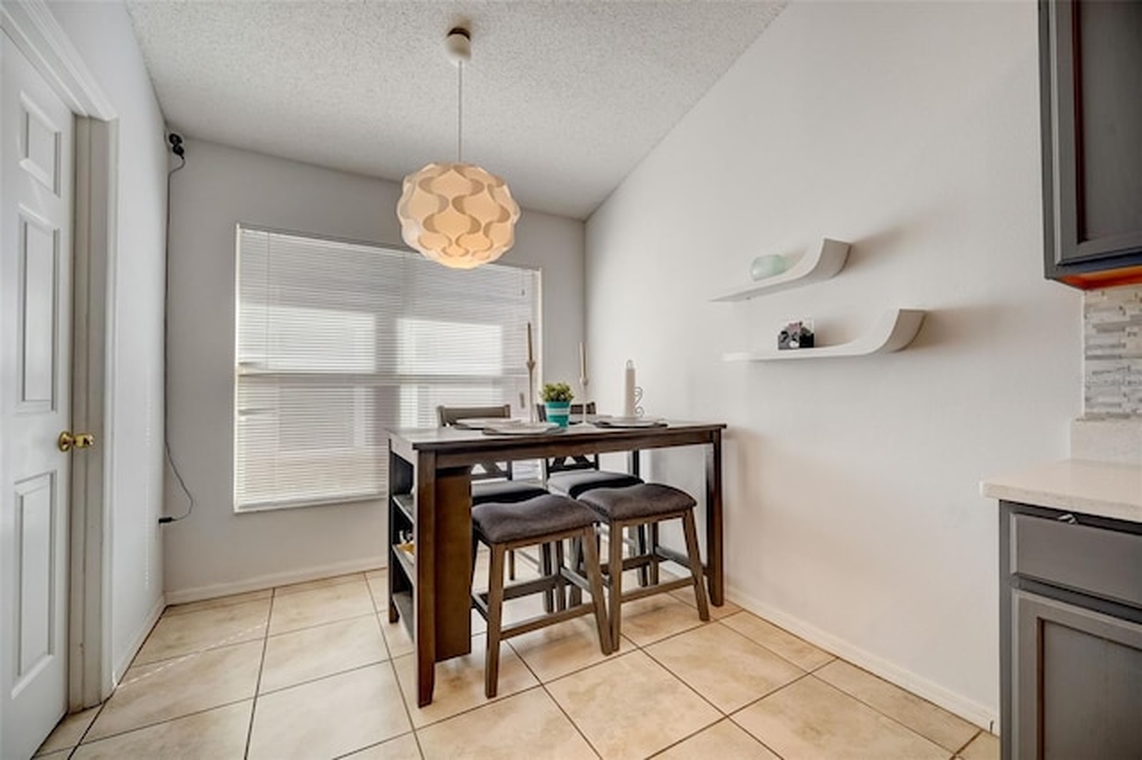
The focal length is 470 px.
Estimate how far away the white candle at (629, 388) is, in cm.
248.4
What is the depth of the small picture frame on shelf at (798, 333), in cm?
207.6
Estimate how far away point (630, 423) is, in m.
2.346
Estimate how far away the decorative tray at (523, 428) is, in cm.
207.0
